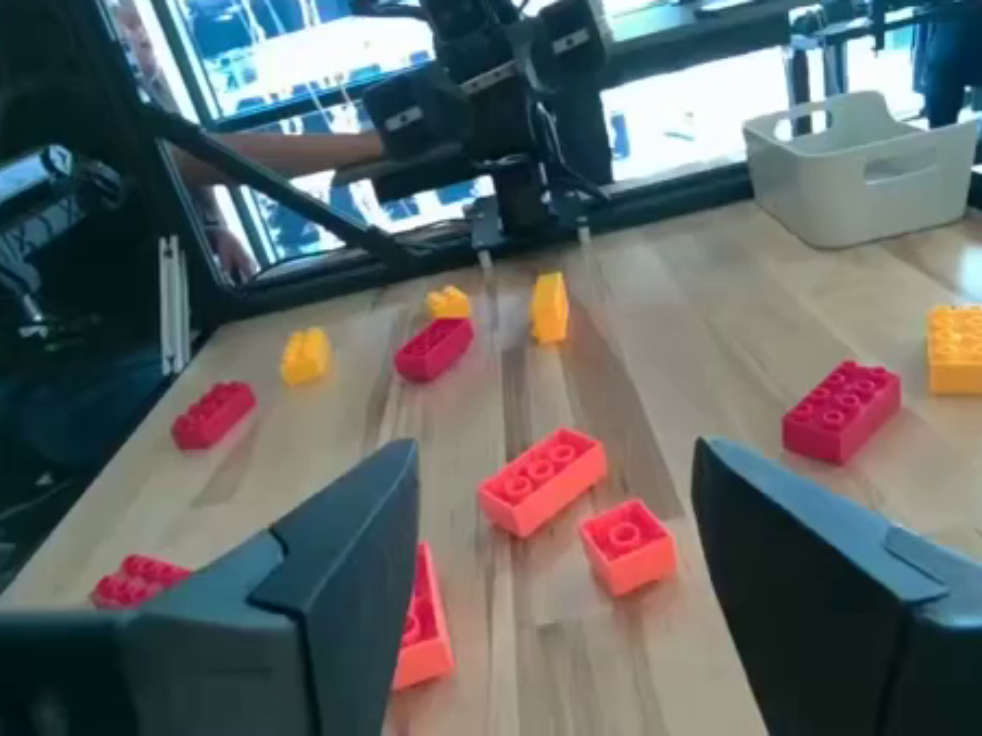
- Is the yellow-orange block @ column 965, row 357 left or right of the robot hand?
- To line up with the yellow-orange block @ column 965, row 357, the gripper must shift right.
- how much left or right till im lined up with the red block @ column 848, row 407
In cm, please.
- The lateral move that lines the hand up with the red block @ column 848, row 407 is 16.7 cm to the right.
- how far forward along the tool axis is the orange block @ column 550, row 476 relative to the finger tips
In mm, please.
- The fingertips would draw even with the orange block @ column 550, row 476 after a forward move of 219 mm.
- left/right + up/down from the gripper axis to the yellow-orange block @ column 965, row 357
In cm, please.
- The in-plane displacement from the gripper axis to the yellow-orange block @ column 965, row 357 amounts to 23.7 cm to the right and 8.0 cm down.
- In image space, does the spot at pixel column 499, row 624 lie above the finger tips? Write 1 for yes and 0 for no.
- 0.
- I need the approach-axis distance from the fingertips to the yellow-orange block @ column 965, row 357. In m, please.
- Along the gripper's pointing direction, the yellow-orange block @ column 965, row 357 lies ahead of the fingertips by 0.250 m.
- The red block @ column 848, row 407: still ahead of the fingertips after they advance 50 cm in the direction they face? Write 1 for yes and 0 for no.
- 0
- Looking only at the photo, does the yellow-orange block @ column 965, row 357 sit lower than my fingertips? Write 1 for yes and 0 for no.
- 0.
